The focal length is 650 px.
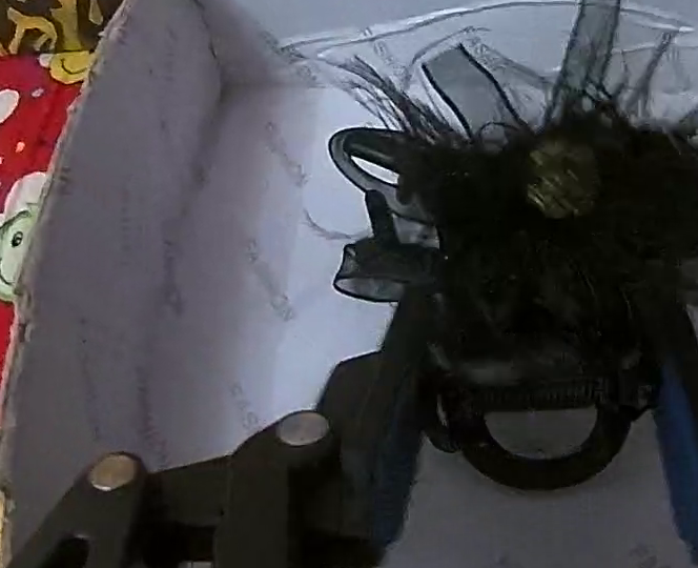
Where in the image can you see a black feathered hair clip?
[545,204]

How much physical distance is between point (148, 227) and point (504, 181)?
80mm

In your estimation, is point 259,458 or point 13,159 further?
point 13,159

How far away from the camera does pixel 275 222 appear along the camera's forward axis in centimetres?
15.3

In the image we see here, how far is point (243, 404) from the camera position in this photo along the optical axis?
0.14 m

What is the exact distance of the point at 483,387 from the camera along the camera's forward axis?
9.8 cm

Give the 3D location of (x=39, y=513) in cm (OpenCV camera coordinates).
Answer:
(-5.2, 3.9, 9.2)

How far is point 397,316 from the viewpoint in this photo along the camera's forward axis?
0.341ft

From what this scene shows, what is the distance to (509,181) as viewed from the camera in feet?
0.32

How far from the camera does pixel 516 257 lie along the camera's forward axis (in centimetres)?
9.8

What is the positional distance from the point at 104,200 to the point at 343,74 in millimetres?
76

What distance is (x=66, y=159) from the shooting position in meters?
0.11

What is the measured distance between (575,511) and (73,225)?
4.21 inches

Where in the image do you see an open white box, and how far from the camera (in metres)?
[145, 149], 0.134 metres

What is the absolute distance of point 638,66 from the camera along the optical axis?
15.0 centimetres

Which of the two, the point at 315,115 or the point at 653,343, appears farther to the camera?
the point at 315,115

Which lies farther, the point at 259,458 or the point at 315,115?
the point at 315,115

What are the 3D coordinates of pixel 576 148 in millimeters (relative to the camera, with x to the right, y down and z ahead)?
(36, -21, 97)

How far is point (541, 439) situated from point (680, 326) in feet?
0.13
